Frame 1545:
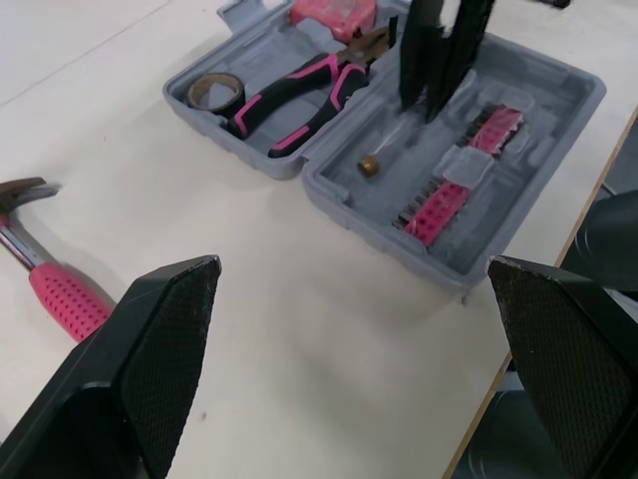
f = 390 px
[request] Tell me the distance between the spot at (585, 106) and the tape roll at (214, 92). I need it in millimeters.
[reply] They're about 256 millimeters apart.
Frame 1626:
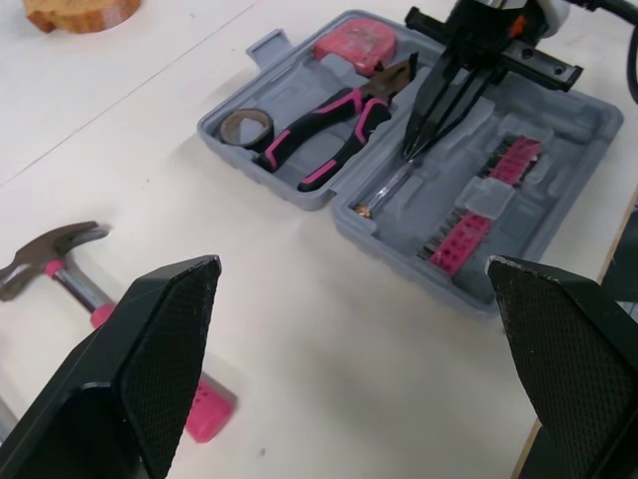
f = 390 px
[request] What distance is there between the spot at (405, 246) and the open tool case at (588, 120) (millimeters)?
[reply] Somewhere around 178 millimeters.
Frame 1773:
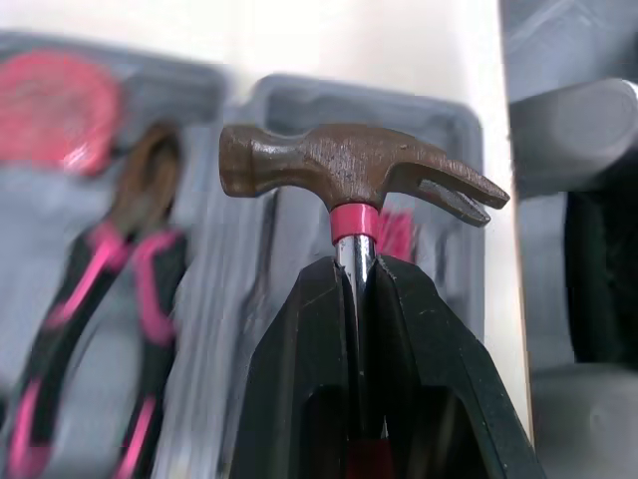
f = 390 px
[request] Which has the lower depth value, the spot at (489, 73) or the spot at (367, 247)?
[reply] Going with the spot at (367, 247).
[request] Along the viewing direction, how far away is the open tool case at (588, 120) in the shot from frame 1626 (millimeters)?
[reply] 288 millimeters.
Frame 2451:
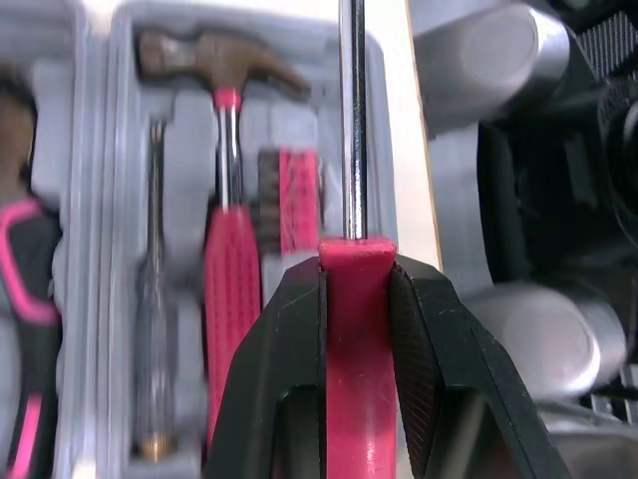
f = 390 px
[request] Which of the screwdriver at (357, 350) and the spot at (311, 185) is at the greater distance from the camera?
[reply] My answer is the spot at (311, 185).
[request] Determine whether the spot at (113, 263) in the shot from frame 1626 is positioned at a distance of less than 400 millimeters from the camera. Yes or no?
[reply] Yes
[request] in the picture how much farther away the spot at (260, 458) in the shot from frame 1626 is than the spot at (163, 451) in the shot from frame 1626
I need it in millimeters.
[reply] The spot at (260, 458) in the shot from frame 1626 is 125 millimeters farther back.
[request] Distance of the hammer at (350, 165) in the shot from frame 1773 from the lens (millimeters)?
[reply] Maybe 100 millimeters.
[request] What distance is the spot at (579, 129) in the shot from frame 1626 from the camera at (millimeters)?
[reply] About 288 millimeters from the camera.
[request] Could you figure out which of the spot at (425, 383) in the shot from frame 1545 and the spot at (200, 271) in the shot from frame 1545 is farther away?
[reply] I'd go with the spot at (425, 383) in the shot from frame 1545.
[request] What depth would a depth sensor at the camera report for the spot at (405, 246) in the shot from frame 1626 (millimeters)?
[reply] Depth: 243 millimeters.
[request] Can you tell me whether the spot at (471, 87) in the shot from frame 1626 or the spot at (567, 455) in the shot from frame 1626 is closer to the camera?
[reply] The spot at (567, 455) in the shot from frame 1626 is in front.
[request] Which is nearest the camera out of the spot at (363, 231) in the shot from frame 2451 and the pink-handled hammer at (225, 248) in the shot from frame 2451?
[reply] The spot at (363, 231) in the shot from frame 2451, I think.
